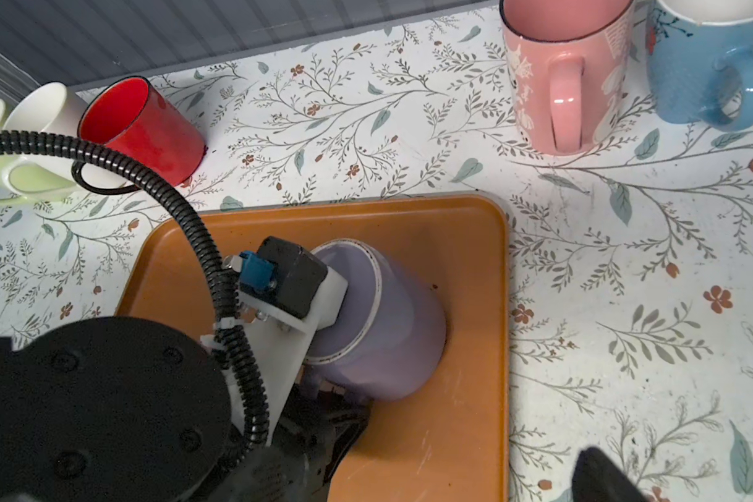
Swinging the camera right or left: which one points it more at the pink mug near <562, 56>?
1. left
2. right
2
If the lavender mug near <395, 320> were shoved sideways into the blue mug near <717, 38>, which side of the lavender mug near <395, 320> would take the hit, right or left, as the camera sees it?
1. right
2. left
1
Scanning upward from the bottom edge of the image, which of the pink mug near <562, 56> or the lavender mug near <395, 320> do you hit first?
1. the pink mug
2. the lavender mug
2
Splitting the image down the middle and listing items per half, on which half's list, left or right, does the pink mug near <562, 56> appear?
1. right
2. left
1
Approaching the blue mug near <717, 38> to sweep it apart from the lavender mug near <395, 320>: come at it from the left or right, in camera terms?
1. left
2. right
1
